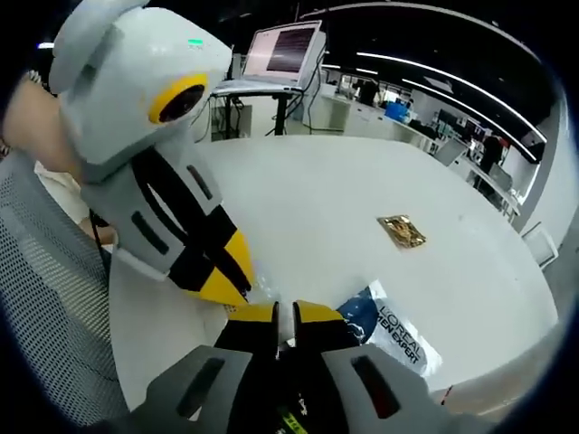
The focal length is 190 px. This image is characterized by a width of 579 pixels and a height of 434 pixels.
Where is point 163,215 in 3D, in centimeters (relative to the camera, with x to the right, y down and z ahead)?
(-6.8, -0.1, 9.0)

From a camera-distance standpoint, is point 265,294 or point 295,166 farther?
point 295,166

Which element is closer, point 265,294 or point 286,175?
point 265,294

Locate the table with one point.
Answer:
[362,199]

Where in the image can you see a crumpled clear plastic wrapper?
(263, 291)

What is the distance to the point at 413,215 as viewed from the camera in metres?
0.274

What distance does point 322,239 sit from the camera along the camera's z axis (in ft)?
0.679

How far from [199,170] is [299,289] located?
0.404ft

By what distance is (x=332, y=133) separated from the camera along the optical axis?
328.3cm

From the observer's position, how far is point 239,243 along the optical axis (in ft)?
0.450

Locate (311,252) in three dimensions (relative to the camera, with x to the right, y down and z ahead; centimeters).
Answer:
(2.5, 3.5, 19.0)

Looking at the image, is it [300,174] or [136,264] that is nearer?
[136,264]

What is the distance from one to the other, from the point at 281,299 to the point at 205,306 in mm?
62

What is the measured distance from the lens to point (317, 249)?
19.5 centimetres

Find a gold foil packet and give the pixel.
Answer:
(403, 231)

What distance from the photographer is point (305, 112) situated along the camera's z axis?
3309mm

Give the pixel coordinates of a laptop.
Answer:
(286,50)

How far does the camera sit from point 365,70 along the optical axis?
371.7 cm

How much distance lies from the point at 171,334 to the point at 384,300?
18.3cm

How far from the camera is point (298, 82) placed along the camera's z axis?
0.442 m

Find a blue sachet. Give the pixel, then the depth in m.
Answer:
[391, 332], 0.124 m

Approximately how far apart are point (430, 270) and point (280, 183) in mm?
245

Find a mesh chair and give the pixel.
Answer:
[45, 298]
